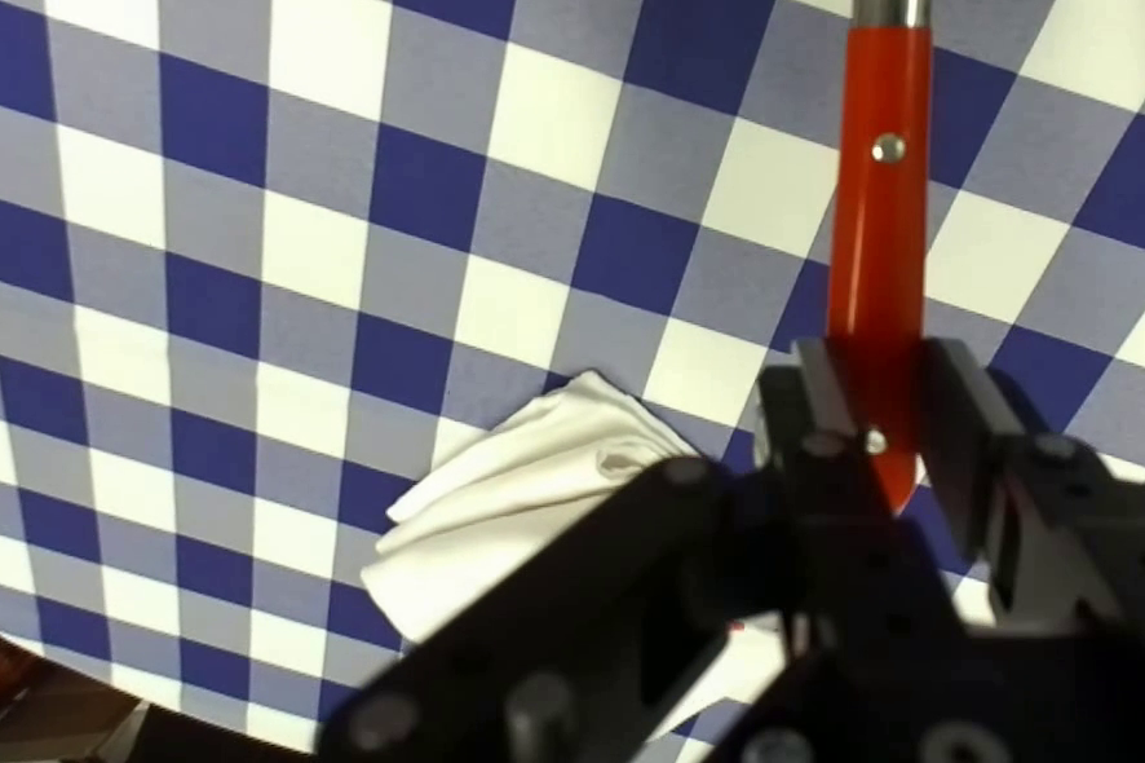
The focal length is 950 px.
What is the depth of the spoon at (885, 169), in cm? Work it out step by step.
Real size: about 1.5 cm
Edge pixels: (838, 167), (929, 172)
Apparent size = sqrt((929 - 838)^2 + (172 - 167)^2) = 91 px
Distance = focal length * real size / apparent size = 950 * 1.5 / 91 = 15.7 cm
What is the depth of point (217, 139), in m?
0.354
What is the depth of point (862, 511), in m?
0.110
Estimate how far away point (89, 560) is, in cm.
50.3
